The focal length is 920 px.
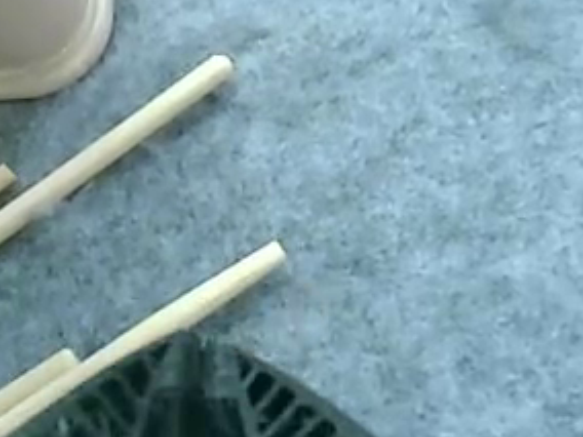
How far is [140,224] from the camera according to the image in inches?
7.44

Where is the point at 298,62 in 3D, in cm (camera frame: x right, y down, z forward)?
(0.2, -3.4, 20.0)

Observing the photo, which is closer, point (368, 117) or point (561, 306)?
point (561, 306)

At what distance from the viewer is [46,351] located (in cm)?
18.0

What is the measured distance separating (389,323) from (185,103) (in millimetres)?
64

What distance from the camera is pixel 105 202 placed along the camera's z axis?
0.19 m

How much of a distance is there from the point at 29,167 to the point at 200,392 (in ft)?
0.33

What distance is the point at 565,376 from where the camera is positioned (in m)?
0.17

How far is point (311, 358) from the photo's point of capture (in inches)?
6.84

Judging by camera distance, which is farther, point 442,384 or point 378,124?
point 378,124

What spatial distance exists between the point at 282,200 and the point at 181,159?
24 millimetres

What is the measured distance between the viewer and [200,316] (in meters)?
0.18

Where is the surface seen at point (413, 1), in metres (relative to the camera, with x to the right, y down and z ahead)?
(0.027, -0.048, 0.203)

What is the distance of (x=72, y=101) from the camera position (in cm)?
20.4

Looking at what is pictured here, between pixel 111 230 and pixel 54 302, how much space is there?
18 mm

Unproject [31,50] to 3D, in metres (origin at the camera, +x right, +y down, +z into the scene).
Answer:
(-0.056, -0.036, 0.196)

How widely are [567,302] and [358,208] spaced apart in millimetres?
43

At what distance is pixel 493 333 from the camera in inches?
6.75

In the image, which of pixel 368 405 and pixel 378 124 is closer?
pixel 368 405

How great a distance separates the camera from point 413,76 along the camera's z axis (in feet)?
0.64

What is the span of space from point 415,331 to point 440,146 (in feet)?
0.13
